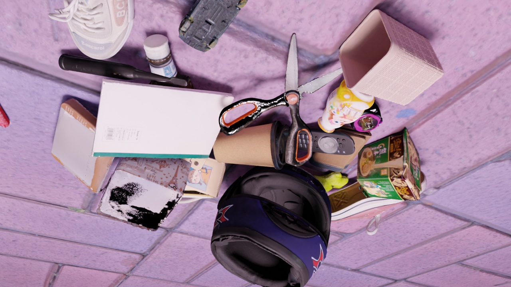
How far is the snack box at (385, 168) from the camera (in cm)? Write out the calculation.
Endpoints: (404, 128), (403, 200)
True span ≈ 14.8 cm
Span in the image = sqrt((404 - 403)^2 + (200 - 128)^2) = 72 px
Focal length ≈ 370 px
Depth = focal length * true span / span in the image = 370 * 14.8 / 72 = 76.1 cm
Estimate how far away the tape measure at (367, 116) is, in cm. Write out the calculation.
Endpoints: (354, 129), (378, 107)
True span ≈ 6.0 cm
Span in the image = sqrt((378 - 354)^2 + (129 - 107)^2) = 33 px
Depth = focal length * true span / span in the image = 370 * 6.0 / 33 = 67.3 cm
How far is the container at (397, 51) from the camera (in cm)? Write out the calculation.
Endpoints: (347, 38), (428, 87)
True span ≈ 13.9 cm
Span in the image = sqrt((428 - 347)^2 + (87 - 38)^2) = 95 px
Depth = focal length * true span / span in the image = 370 * 13.9 / 95 = 54.1 cm
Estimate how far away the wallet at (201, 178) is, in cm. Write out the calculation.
Endpoints: (210, 158), (199, 198)
True span ≈ 8.6 cm
Span in the image = sqrt((210 - 199)^2 + (198 - 158)^2) = 41 px
Depth = focal length * true span / span in the image = 370 * 8.6 / 41 = 77.6 cm
